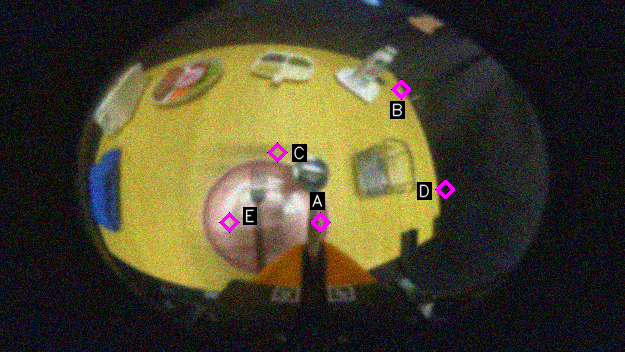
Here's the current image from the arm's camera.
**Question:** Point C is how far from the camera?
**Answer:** Point C lies at roughly 27.5 cm from the camera.

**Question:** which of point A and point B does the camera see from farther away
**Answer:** Of point A and point B, the one farther from the camera is point B.

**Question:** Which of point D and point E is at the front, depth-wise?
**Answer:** Comparing point D and point E, the smaller distance from the camera belongs to point E.

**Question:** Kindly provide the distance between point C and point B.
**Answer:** A string stretched from point C to point B would measure 66.7 cm.

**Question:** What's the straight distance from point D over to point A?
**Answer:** The actual distance between point D and point A is close to 77.5 cm.

